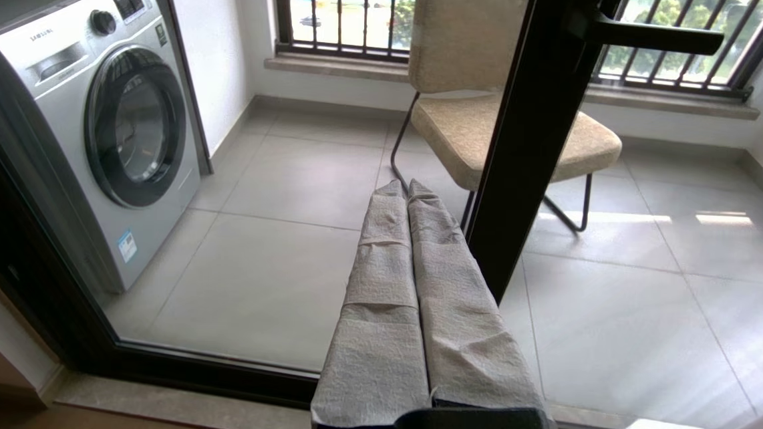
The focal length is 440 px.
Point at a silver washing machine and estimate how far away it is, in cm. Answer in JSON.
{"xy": [87, 53], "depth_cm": 106.3}
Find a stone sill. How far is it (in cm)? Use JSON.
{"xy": [288, 62], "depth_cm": 211.1}
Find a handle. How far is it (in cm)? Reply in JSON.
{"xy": [591, 25], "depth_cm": 38.4}
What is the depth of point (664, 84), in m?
2.068
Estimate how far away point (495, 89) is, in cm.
175.8
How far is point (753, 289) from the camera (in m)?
1.553
